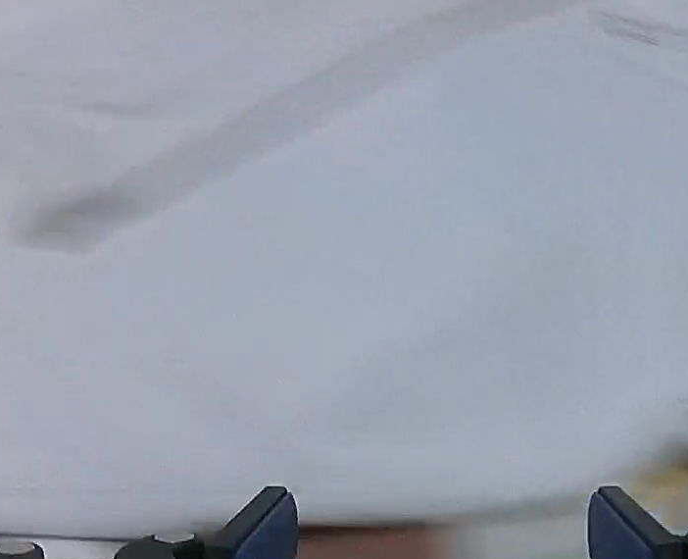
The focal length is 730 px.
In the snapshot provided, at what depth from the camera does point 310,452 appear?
0.787 ft

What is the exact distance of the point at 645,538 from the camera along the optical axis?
10.2 centimetres

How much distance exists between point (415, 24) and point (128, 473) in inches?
10.45

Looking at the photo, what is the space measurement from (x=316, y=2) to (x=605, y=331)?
0.222m

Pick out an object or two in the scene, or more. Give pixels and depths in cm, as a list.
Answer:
- white T-shirt (327, 196): 29.9 cm

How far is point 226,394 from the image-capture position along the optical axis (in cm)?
24.8

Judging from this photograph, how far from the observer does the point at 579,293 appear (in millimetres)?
294

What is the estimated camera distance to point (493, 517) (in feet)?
0.774

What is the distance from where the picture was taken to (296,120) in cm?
31.9

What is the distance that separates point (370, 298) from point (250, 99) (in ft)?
0.367

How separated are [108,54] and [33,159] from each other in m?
0.070

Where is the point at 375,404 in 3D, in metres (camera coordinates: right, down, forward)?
(0.011, 0.043, 0.253)

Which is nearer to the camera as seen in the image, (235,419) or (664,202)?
(235,419)

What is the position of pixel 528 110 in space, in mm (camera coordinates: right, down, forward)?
(90, -85, 351)

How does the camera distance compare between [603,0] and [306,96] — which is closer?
[306,96]

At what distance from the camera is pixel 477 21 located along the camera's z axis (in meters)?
0.383

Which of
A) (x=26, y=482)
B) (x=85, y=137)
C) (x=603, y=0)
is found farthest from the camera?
(x=603, y=0)

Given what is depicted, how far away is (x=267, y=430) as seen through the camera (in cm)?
24.3
